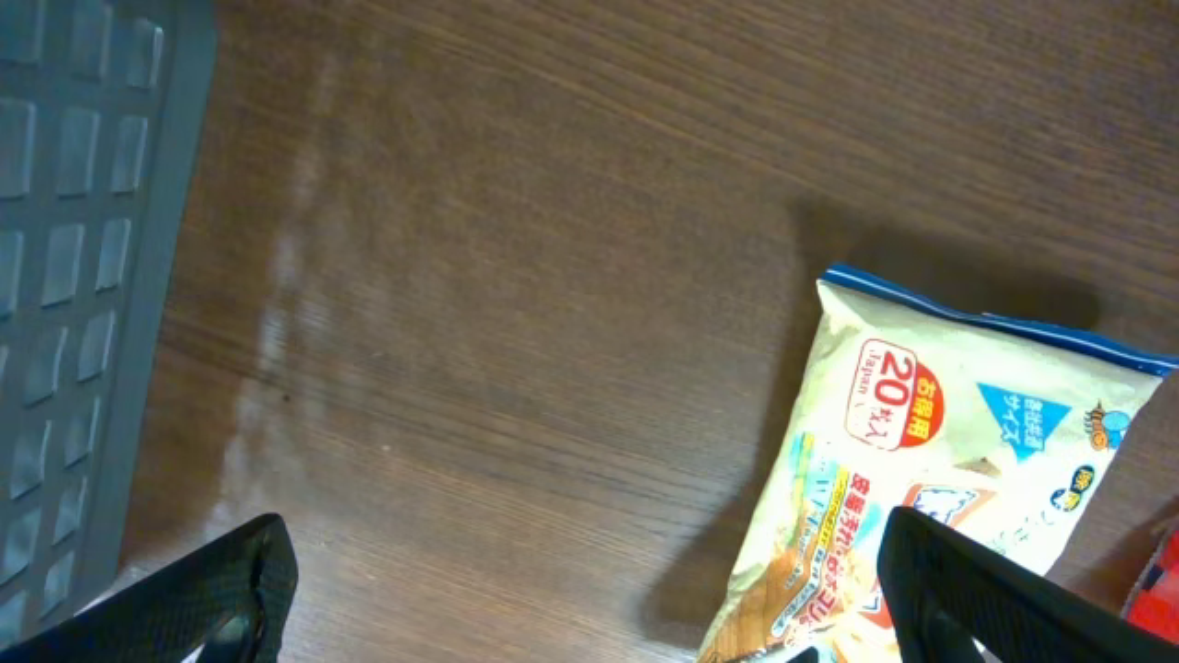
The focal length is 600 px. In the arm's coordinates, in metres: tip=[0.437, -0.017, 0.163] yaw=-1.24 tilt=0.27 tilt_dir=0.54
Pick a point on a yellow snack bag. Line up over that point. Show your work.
Yellow snack bag: pixel (964, 413)
Where the gripper would land: (611, 336)
Offset right in the image ≈ 0.129 m
Offset up in the image ≈ -0.017 m
Image right, in the arm's axes = (cos(yaw), sin(yaw)) = (cos(-1.24), sin(-1.24)) = (0.325, -0.946)
Image up, in the arm's axes = (-sin(yaw), cos(yaw)) = (0.946, 0.325)
Move = offset right · image right + offset up · image up = 0.129 · (0.325, -0.946) + (-0.017) · (0.946, 0.325) = (0.026, -0.128) m
Target = tip + move = (0.437, -0.017) + (0.026, -0.128) = (0.463, -0.145) m
Length of the move = √(0.026² + (-0.128)²) = 0.131 m
Already lined up (within 0.02 m)? 0.131 ≥ 0.02, so no
